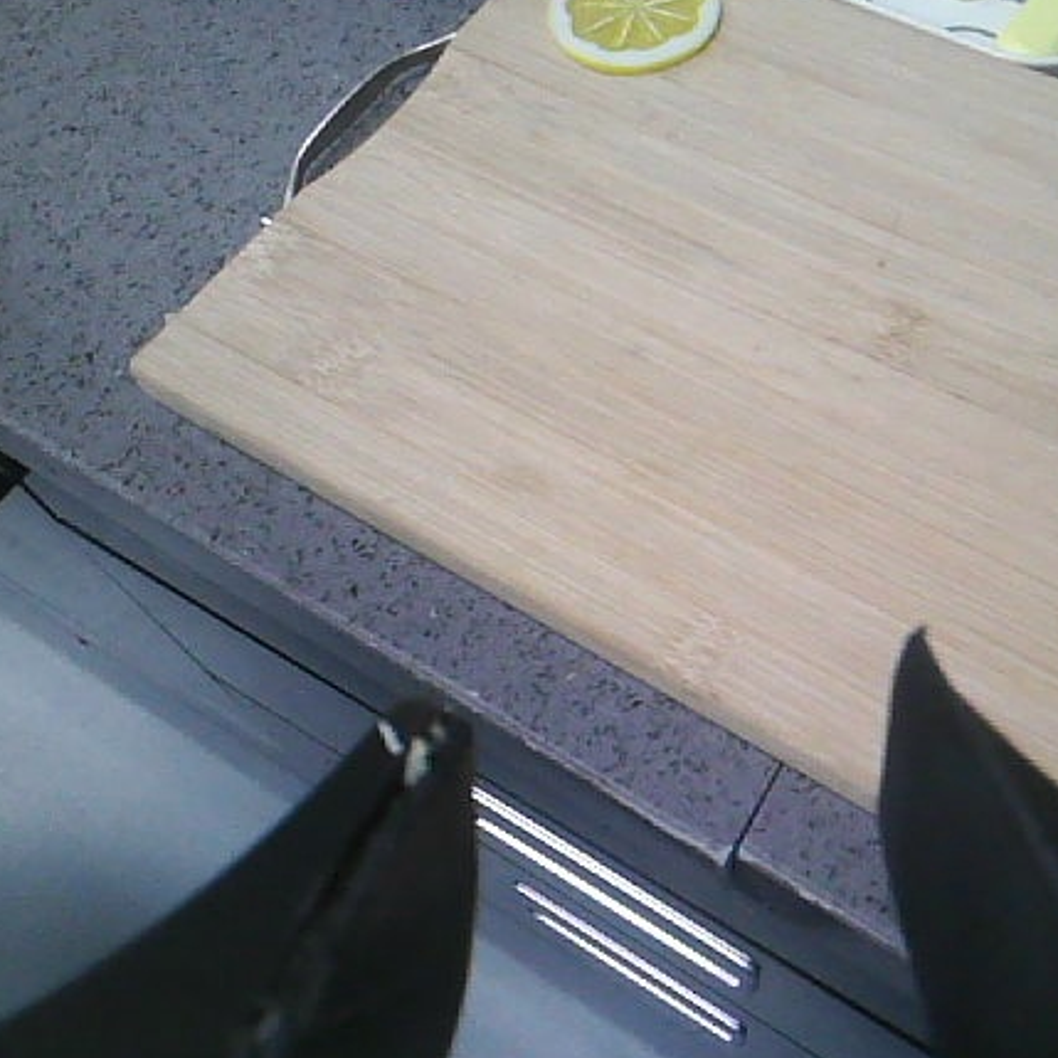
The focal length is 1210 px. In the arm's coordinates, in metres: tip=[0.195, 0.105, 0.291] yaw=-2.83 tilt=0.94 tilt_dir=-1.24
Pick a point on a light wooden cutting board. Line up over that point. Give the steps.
Light wooden cutting board: at (852, 378)
Where the gripper would land: (702, 1041)
Gap right in the picture ~ 0.048 m
Gap up in the picture ~ 0.165 m
Picture right, in the arm's axes = (cos(yaw), sin(yaw)) = (cos(-2.83), sin(-2.83)) = (-0.952, -0.307)
Picture up, in the arm's axes = (-sin(yaw), cos(yaw)) = (0.307, -0.952)
Move = gap right * picture right + gap up * picture up = 0.048 * (-0.952, -0.307) + 0.165 * (0.307, -0.952) = (0.005, -0.172) m
New position = tip + move = (0.195, 0.105) + (0.005, -0.172) = (0.200, -0.067) m
Length of the move = sqrt(0.005**2 + (-0.172)**2) = 0.172 m
Lined up before moving (within 0.02 m)? 0.172 >= 0.02, so no
